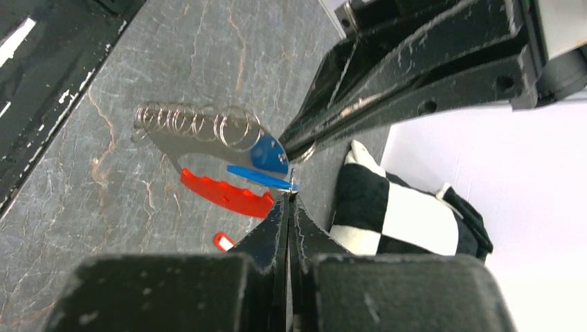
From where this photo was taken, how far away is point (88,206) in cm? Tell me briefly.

Around 33cm.

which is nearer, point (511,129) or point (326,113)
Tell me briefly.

I'd say point (326,113).

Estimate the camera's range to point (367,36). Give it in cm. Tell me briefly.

It's about 17cm away.

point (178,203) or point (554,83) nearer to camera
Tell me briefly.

Point (554,83).

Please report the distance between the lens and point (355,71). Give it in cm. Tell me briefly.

Roughly 17cm from the viewpoint.

